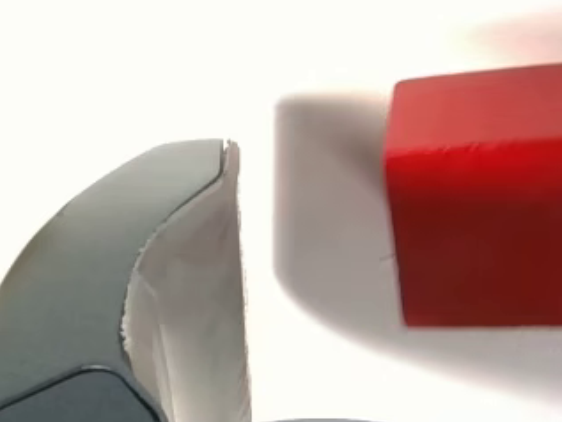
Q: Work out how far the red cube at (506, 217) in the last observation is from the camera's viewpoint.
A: Its depth is about 0.124 m.
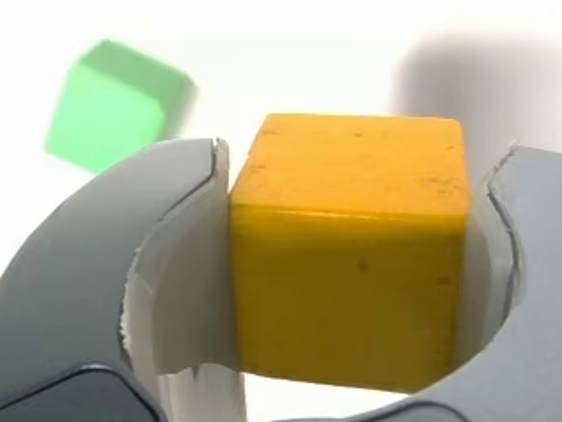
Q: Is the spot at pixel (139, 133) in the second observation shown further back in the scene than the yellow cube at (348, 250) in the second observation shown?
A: Yes
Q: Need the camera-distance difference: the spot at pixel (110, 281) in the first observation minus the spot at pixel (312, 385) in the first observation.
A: -0.128 m, approximately.
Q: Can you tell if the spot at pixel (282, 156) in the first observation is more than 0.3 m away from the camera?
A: No
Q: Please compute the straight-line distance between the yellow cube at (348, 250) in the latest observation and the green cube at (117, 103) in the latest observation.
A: 0.161 m
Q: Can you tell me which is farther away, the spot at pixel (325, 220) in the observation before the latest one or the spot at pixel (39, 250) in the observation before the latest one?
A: It would be the spot at pixel (325, 220) in the observation before the latest one.
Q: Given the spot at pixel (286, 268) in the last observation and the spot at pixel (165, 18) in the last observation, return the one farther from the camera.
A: I'd go with the spot at pixel (165, 18) in the last observation.
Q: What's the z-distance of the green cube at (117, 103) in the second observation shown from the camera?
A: About 0.244 m.
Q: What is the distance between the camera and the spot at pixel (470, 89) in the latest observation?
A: That's 0.269 m.
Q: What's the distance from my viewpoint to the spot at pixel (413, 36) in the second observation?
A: 0.262 m or so.
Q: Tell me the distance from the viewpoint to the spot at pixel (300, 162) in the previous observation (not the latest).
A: 0.176 m or so.
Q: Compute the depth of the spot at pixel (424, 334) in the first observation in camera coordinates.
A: Around 0.195 m.
